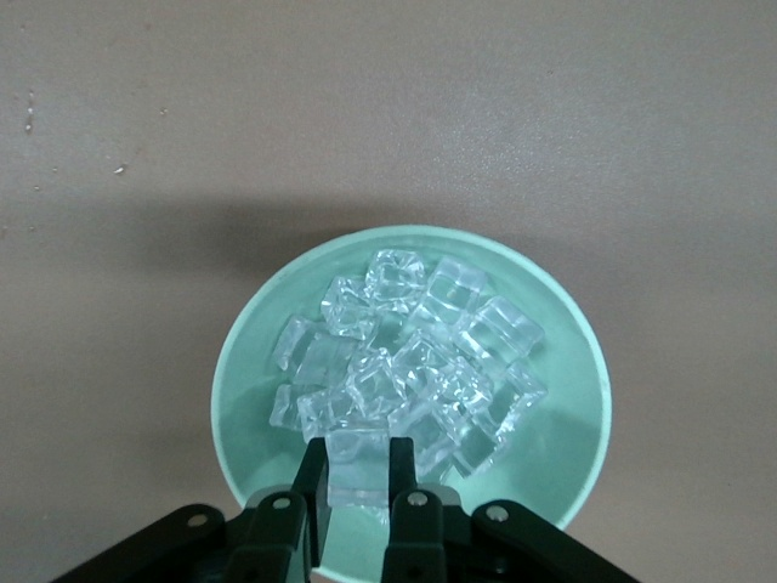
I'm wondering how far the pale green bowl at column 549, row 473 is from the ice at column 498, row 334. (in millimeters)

It comes to 54 mm.

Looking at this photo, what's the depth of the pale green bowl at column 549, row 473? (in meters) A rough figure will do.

About 0.17 m.

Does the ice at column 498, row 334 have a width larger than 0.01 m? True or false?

true

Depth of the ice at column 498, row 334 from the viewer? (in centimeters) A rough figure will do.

The depth is 18 cm.

